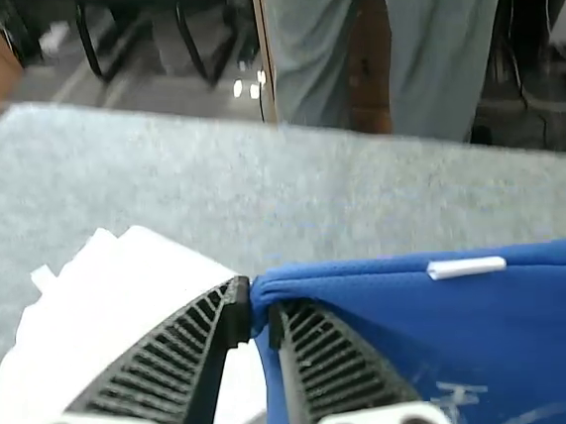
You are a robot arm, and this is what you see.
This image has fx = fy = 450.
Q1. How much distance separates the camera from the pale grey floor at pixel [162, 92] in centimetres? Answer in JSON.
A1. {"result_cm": 163.2}

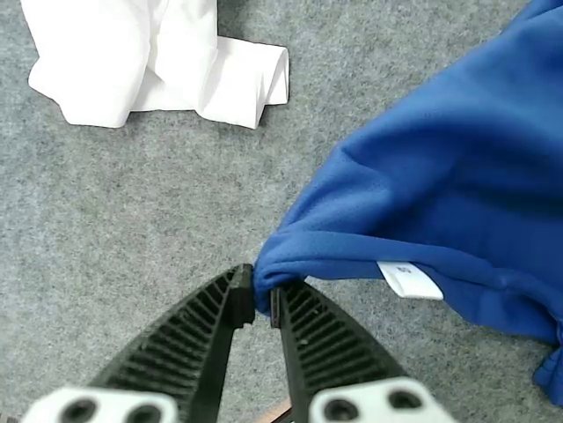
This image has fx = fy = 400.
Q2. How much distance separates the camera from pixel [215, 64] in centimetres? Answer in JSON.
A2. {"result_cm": 20.5}

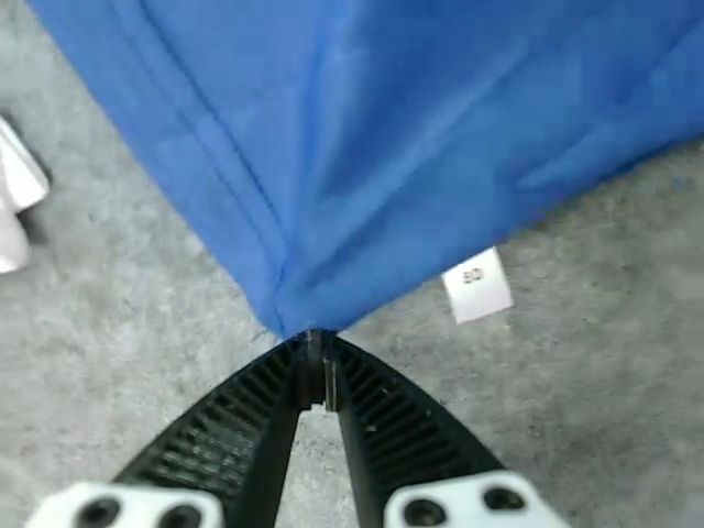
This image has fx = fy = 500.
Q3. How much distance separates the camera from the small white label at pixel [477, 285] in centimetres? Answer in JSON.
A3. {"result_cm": 14.5}

